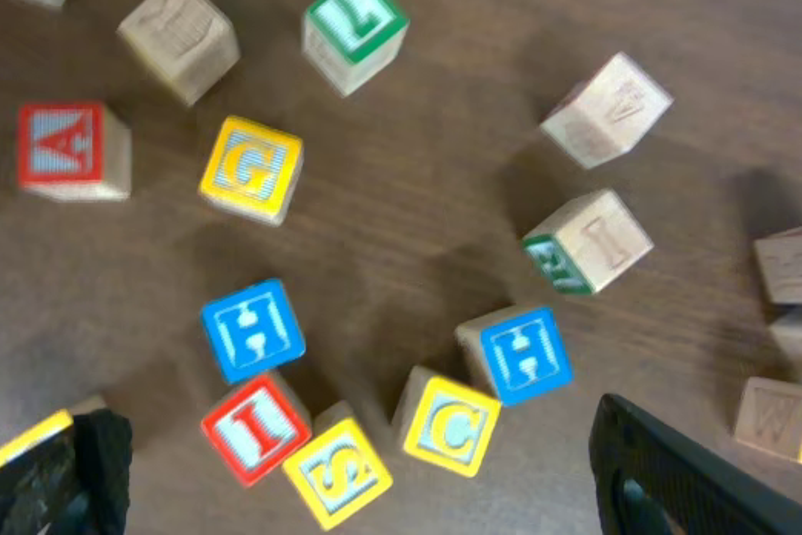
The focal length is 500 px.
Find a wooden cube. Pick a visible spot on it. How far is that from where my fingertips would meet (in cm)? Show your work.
Where the fingertips would meet: pixel (339, 436), depth ~ 9.5 cm
Wooden cube: pixel (615, 105), depth ~ 20.2 cm
Forward = object depth - fingertip depth = 20.2 - 9.5 = 10.7 cm
Right of the fingertips ~ 11.1 cm
Down from the fingertips ~ -9.7 cm
Distance = sqrt(forward**2 + right**2 + down**2) = sqrt(10.7**2 + 11.1**2 + (-9.7)**2) = 18.2 cm
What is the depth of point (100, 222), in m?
0.213
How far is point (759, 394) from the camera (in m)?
0.221
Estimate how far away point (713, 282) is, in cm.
23.2
